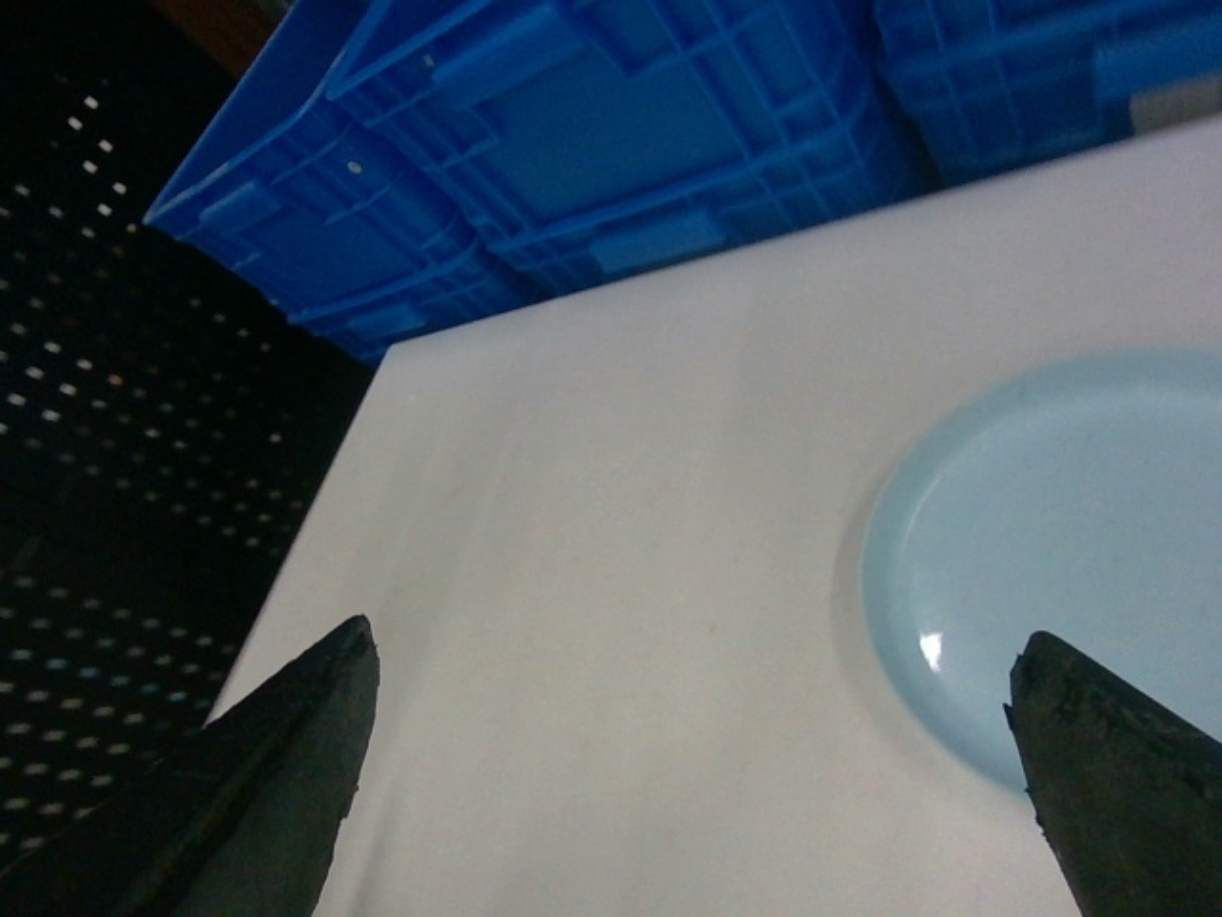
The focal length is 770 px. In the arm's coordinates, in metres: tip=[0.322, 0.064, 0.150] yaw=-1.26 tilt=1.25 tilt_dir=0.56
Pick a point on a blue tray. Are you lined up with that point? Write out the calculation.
Blue tray: at (1070, 554)
Going straight down, the gripper lands at: (1071, 892)
Gap right in the image ≈ 0.035 m
Gap up in the image ≈ 0.116 m
Image right, in the arm's axes = (cos(yaw), sin(yaw)) = (cos(-1.26), sin(-1.26)) = (0.306, -0.952)
Image up, in the arm's axes = (-sin(yaw), cos(yaw)) = (0.952, 0.306)
Move = gap right × image right + gap up × image up = 0.035 × (0.306, -0.952) + 0.116 × (0.952, 0.306) = (0.121, 0.002) m
Goal = tip + move = (0.322, 0.064) + (0.121, 0.002) = (0.443, 0.066) m
Distance to move = √(0.121² + 0.002²) = 0.121 m
Lined up (within 0.02 m)? 0.121 ≥ 0.02, so no
